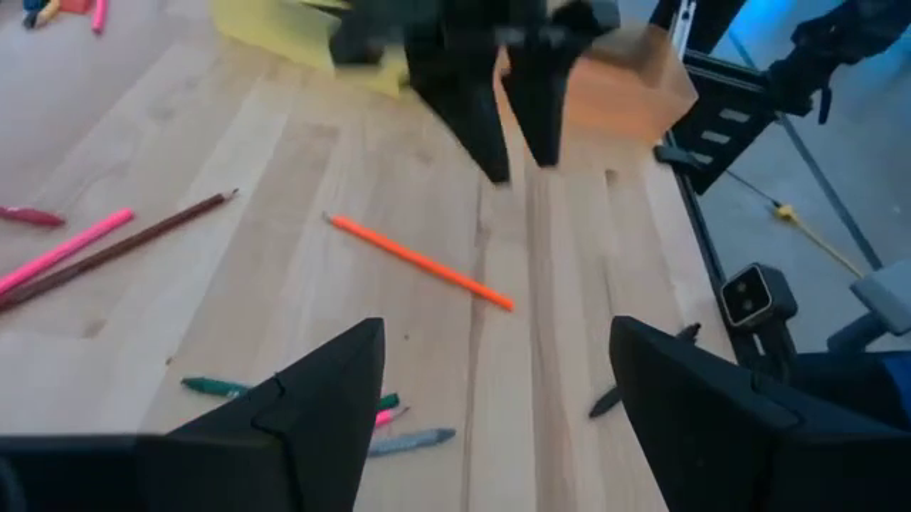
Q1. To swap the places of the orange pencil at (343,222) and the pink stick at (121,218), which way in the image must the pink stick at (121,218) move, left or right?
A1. Right

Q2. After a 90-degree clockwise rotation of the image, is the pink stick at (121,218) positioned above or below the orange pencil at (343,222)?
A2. Above

